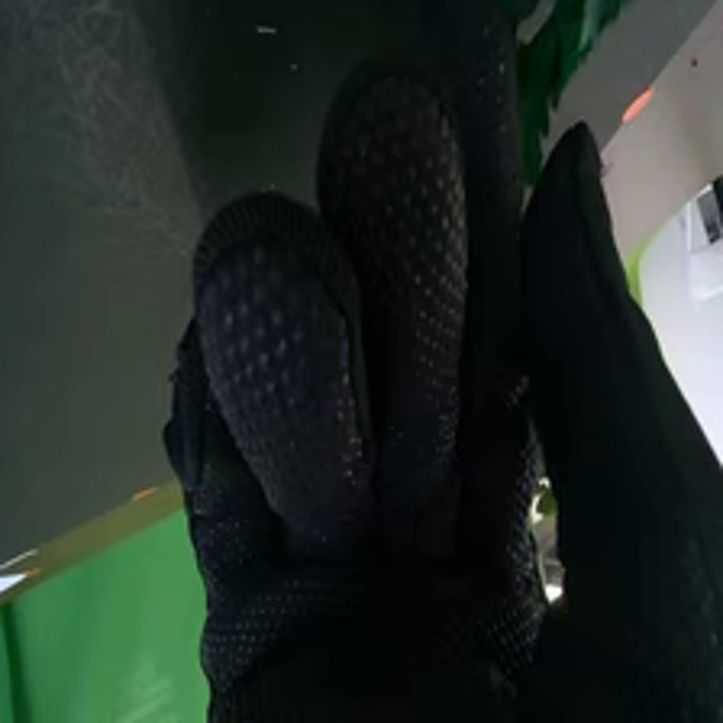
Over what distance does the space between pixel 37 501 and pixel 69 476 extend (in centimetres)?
2.9

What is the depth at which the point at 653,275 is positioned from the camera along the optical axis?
2388 millimetres

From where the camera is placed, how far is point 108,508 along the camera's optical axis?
287 millimetres

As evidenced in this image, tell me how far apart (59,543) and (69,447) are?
16.4cm

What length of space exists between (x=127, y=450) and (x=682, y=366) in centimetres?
309.4

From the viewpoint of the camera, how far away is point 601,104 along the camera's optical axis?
168 mm

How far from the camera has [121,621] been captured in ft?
3.654

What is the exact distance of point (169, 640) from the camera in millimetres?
1115

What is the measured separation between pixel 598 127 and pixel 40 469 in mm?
308

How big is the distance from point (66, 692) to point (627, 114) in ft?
4.904

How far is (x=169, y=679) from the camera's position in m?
1.102

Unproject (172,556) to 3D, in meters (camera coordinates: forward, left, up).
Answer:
(1.147, 0.609, -0.352)

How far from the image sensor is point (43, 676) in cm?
107.6

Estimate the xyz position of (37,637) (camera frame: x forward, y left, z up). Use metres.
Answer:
(1.090, 0.987, -0.472)

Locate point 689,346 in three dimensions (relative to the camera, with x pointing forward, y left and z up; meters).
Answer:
(2.341, -2.098, 0.044)

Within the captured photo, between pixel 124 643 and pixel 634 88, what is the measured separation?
4.570 ft

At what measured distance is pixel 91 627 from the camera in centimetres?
110.7

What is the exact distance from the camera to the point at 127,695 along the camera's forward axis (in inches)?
42.87
